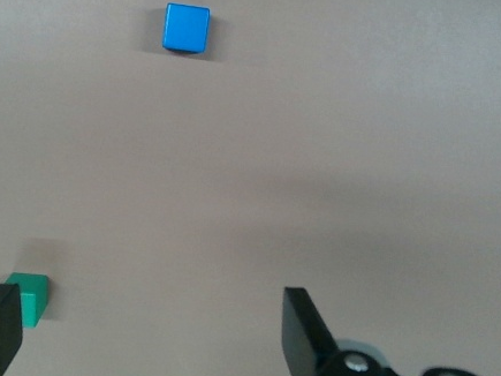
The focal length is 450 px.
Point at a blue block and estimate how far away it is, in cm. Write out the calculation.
Pixel: (187, 21)
Endpoints: (182, 51), (189, 6)
Span in the image = √((189 - 182)² + (51 - 6)²) = 46 px
Real span ≈ 5.1 cm
Depth = focal length × real span / span in the image = 450 × 5.1 / 46 = 49.9 cm
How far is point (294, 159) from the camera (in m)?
0.586
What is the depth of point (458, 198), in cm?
59.9
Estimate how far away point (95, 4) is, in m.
0.547
